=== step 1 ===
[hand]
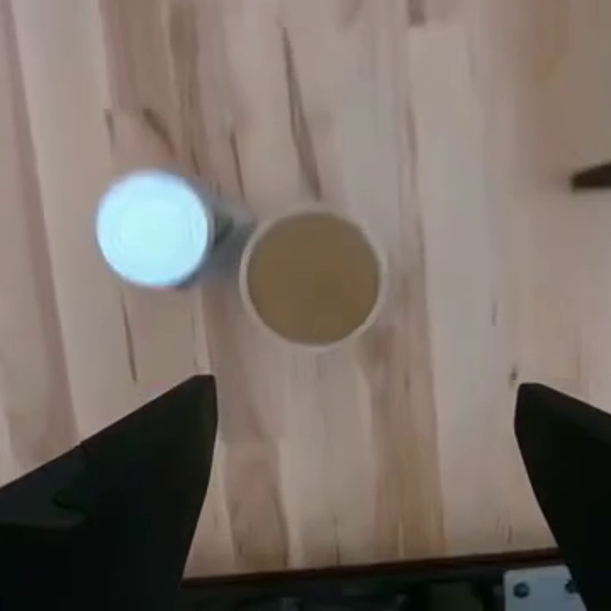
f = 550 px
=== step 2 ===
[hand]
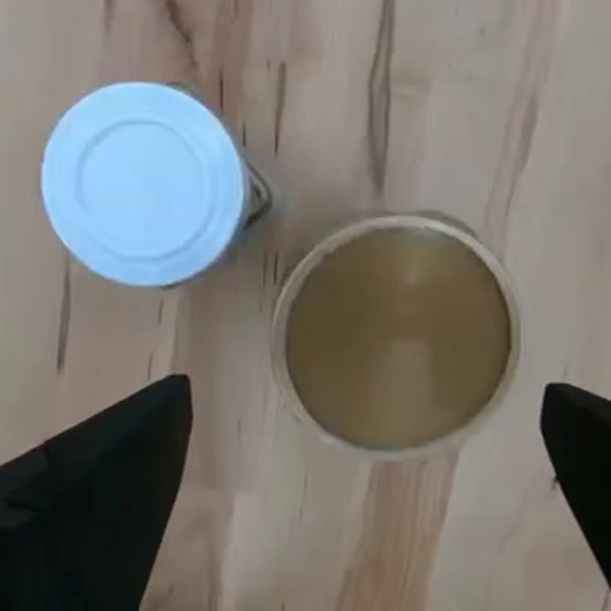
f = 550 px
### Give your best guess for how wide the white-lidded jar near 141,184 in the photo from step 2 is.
4.4 centimeters

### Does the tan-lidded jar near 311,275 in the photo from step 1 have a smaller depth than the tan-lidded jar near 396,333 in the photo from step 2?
nope

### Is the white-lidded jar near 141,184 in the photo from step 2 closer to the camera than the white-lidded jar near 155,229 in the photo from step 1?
yep

